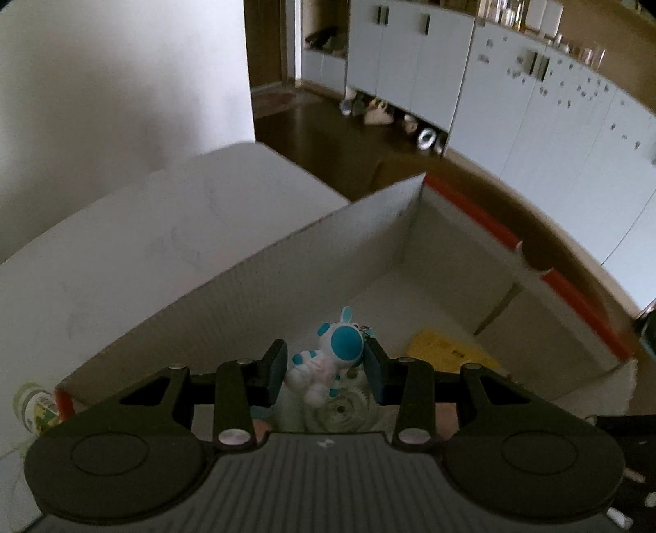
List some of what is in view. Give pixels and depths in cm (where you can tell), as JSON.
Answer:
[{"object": "clear tape dispenser", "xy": [340, 406]}, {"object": "white cardboard box", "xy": [369, 246], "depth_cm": 22.7}, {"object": "yellow box", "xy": [447, 348], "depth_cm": 19.9}]

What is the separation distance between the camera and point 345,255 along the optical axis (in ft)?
0.703

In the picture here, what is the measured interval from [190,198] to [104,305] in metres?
0.165

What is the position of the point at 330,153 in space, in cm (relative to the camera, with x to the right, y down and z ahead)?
(3.0, -72.1, 175.0)

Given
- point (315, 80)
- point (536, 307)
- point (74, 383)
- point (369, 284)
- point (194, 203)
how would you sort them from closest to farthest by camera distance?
point (74, 383) → point (536, 307) → point (369, 284) → point (194, 203) → point (315, 80)

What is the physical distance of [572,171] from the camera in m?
1.105

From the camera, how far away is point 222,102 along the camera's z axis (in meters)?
0.942

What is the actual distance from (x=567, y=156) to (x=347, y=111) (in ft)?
5.150

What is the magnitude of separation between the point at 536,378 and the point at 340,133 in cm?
200.9

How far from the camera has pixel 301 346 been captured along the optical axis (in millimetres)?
236

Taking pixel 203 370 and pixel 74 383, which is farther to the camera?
pixel 203 370

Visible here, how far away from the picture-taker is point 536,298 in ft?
0.545

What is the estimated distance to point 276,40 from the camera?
6.969 ft

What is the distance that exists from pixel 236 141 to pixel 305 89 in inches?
67.76

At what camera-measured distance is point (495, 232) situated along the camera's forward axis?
0.574ft

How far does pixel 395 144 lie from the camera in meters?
1.849

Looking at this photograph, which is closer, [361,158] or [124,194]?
[124,194]

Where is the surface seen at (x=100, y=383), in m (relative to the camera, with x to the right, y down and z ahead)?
(-0.119, 0.058, 0.123)
